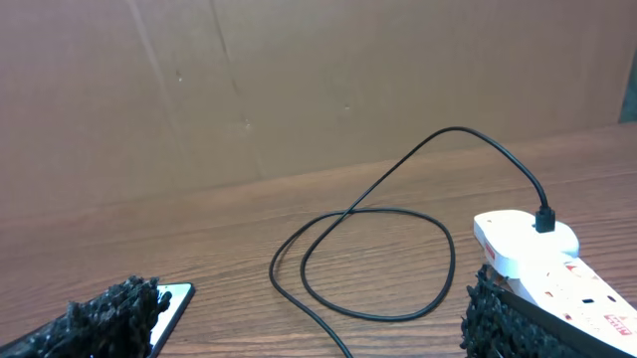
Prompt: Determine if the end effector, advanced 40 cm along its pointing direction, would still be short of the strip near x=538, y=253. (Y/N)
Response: N

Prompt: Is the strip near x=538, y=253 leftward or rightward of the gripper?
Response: Right

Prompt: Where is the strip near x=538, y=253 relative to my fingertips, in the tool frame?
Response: Right by 18.9 cm; down by 10.1 cm; forward by 15.1 cm

